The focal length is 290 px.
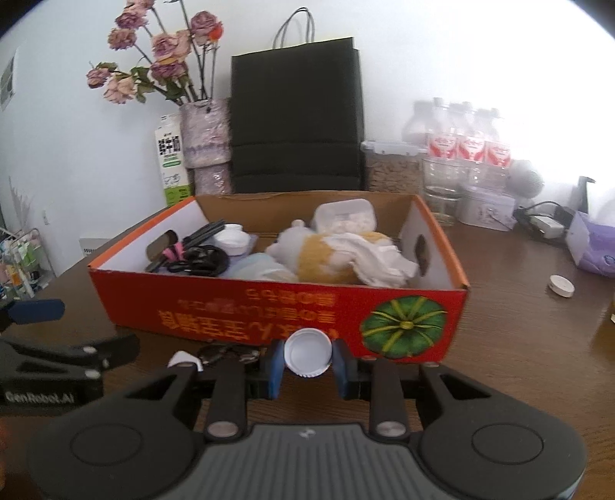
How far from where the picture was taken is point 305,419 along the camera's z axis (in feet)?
0.563

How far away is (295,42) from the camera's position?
0.464m

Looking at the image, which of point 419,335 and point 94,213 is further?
point 94,213

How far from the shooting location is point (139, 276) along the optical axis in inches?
8.05

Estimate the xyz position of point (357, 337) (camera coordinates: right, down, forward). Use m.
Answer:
(0.035, 0.042, 0.197)

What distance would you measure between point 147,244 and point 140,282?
0.381 ft

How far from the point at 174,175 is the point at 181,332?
52.2 cm

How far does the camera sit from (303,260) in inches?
10.24

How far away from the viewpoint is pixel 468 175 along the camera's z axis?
462 millimetres

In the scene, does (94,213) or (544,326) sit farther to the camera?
(94,213)

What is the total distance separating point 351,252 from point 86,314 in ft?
1.062

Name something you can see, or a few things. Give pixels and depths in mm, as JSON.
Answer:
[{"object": "table", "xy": [519, 346], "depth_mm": 203}, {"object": "white bottle cap", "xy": [308, 354], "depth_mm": 143}, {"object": "box", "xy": [269, 308], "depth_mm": 195}]

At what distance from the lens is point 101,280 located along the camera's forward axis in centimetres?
22.0

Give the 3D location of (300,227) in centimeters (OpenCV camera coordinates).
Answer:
(-0.9, -5.7, 32.2)

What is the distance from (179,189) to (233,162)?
161 mm

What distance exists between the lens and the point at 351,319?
0.188 meters

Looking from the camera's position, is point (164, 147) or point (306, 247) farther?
point (164, 147)

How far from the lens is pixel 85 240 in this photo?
999mm
